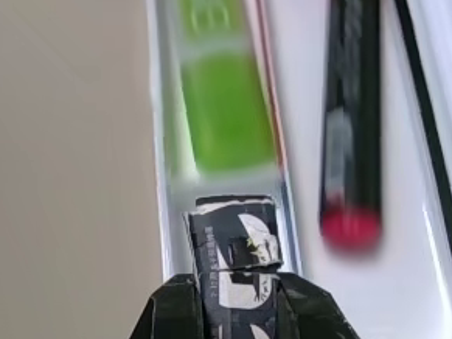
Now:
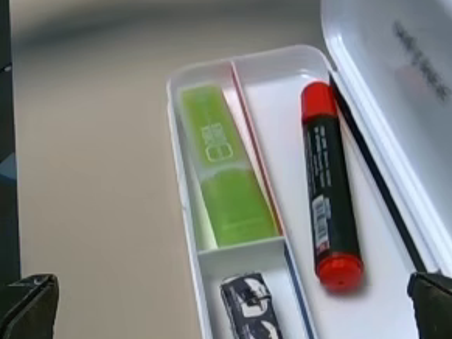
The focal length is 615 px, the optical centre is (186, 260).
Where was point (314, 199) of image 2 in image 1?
[330, 114]
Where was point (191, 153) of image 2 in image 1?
[171, 9]
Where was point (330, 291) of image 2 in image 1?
[332, 249]
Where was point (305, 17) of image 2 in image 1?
out of view
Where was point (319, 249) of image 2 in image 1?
[328, 196]
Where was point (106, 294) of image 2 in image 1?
[45, 217]
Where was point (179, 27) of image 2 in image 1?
out of view
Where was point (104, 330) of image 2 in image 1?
[41, 271]
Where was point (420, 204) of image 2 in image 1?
out of view
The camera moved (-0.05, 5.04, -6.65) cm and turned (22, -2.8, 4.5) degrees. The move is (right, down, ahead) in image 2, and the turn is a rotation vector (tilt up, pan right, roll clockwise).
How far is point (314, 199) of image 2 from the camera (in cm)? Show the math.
Same point in image 1: (330, 114)
Lens distortion: small
Corrected for the turn = (330, 114) rotated by (-22, 2.8, -4.5) degrees = (357, 341)
Parallax in y = 341 - 199 = 142 px
Pixels from centre = 341 - 260 = 81 px
Depth = (focal length * move down - pixels from centre * move ahead) / parallax = (615 * 5.04 - 81 * (-6.65)) / 142 = (3099.6 - (-538.65)) / 142 = 3638.25 / 142 = 25.6 cm
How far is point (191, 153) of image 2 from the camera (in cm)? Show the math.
Same point in image 1: (171, 9)
Lens distortion: small
Corrected for the turn = (171, 9) rotated by (-22, 2.8, -4.5) degrees = (192, 258)
Parallax in y = 258 - 153 = 105 px
Pixels from centre = 258 - 260 = -2 px
Depth = (focal length * move down - pixels from centre * move ahead) / parallax = (615 * 5.04 - (-2) * (-6.65)) / 105 = (3099.6 - 13.3) / 105 = 3086.3 / 105 = 29.4 cm
